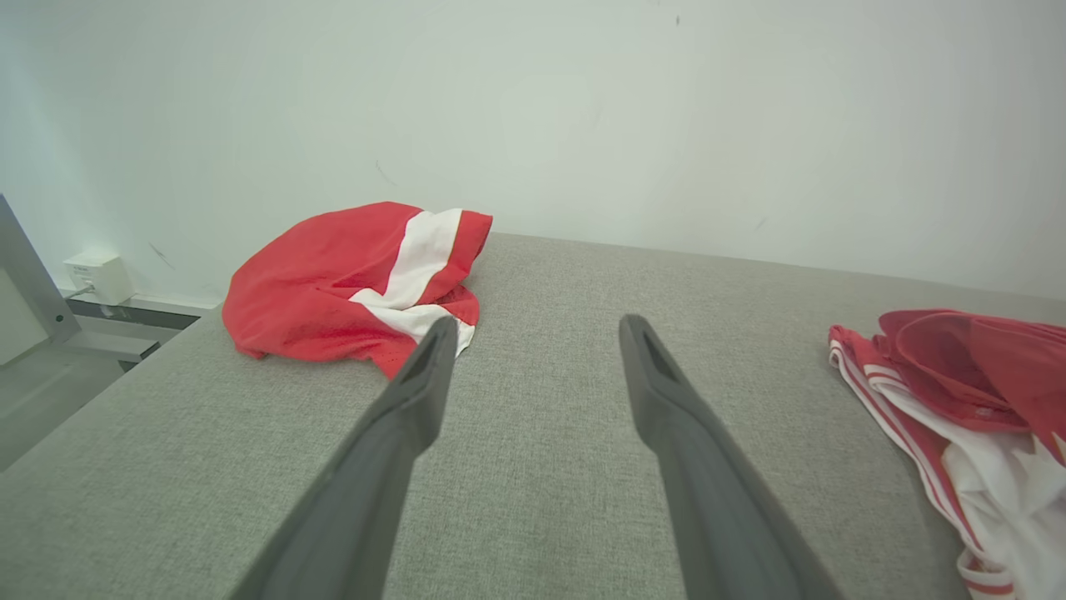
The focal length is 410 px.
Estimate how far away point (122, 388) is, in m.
0.25
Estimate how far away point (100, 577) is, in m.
0.16
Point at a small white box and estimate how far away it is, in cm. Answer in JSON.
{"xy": [94, 267], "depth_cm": 70.1}
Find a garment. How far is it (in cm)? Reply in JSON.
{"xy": [342, 292], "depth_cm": 26.2}
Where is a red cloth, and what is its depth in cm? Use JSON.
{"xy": [978, 363], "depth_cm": 21.0}
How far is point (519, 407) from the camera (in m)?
0.24
